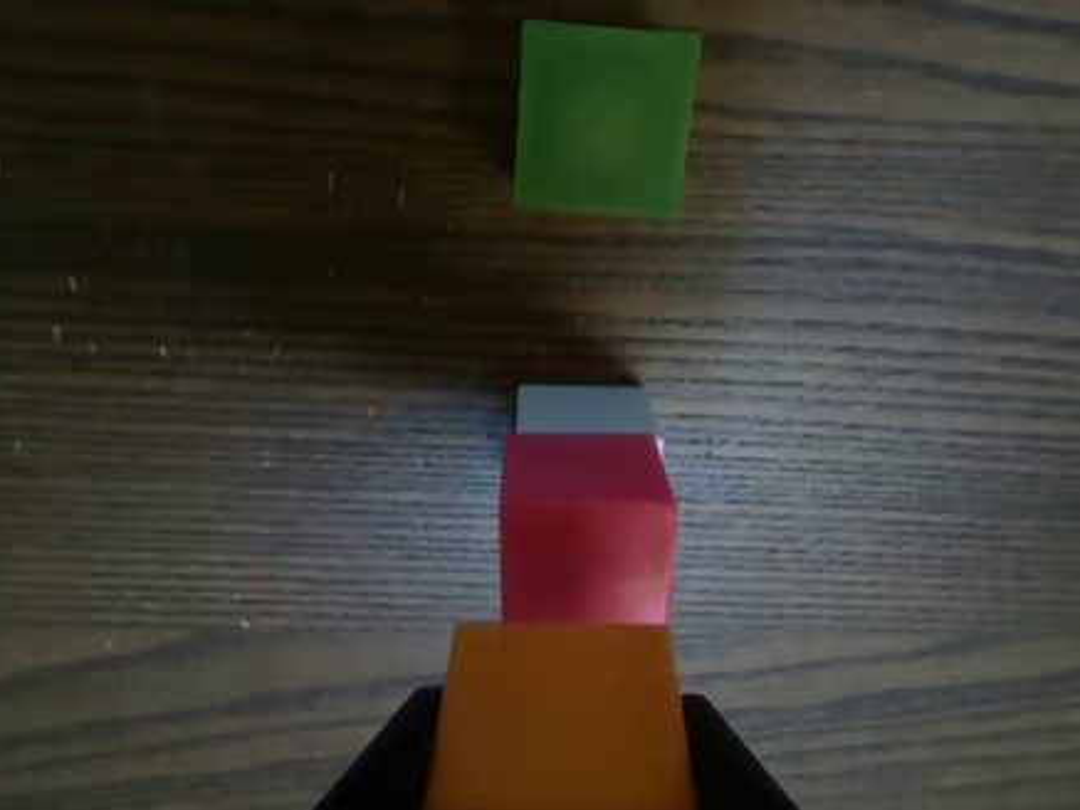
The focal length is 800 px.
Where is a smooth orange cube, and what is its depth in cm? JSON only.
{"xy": [562, 727], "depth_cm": 8.1}
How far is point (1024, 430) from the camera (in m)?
0.17
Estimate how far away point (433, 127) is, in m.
0.14
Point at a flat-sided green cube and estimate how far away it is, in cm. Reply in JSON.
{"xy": [609, 114], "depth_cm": 11.8}
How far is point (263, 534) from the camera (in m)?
0.17
